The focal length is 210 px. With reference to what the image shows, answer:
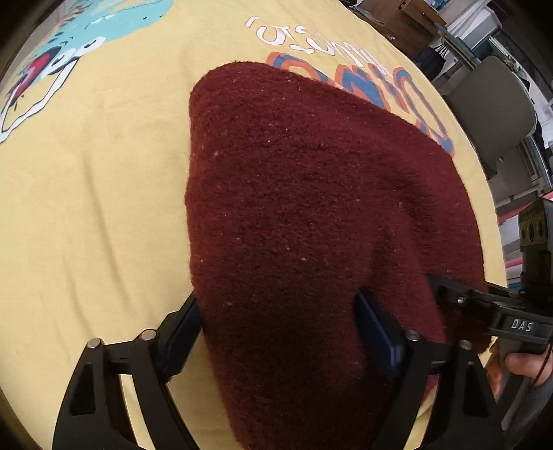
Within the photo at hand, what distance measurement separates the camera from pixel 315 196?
10.0cm

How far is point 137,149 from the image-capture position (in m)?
0.13

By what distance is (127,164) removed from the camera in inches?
4.90

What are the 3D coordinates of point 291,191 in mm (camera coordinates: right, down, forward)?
(6, -20, 98)

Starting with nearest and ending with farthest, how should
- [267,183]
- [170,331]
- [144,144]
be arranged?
[170,331], [267,183], [144,144]

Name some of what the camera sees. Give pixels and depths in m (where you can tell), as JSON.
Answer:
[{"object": "yellow sheet", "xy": [86, 190]}, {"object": "grey chair", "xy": [494, 104]}, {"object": "maroon garment", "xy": [310, 190], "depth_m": 0.100}]

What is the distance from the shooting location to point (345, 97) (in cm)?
12.4

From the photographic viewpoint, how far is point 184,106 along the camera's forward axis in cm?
14.6

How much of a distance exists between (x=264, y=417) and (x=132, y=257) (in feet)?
0.40

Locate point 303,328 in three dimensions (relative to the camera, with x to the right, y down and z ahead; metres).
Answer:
(0.011, 0.042, 0.089)

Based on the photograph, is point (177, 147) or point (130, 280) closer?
point (130, 280)

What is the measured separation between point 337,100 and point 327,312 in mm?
133

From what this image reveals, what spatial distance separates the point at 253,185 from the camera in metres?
0.10

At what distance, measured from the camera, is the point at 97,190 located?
0.11 meters

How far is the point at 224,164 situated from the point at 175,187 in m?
0.06

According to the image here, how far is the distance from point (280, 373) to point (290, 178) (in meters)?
0.09

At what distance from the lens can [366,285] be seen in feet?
0.34
